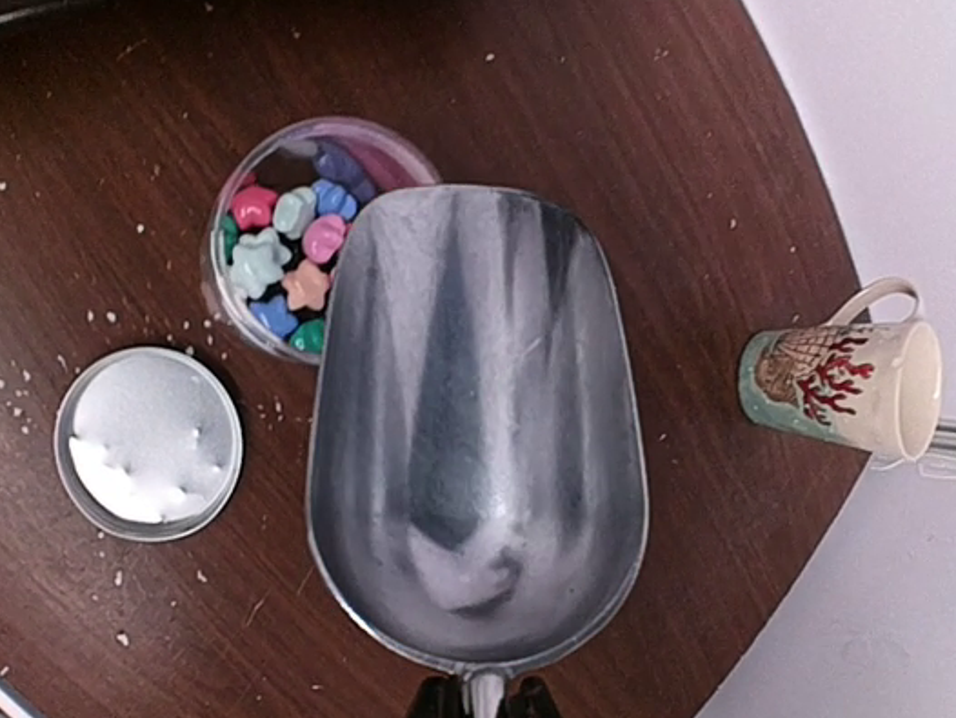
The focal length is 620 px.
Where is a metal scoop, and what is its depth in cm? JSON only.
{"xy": [478, 489], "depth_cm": 10.3}
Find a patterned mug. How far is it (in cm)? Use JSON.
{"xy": [858, 386], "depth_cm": 34.1}
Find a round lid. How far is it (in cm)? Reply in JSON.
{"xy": [148, 435], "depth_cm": 25.1}
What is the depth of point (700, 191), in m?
0.413
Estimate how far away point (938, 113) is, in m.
0.386
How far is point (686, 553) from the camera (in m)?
0.426
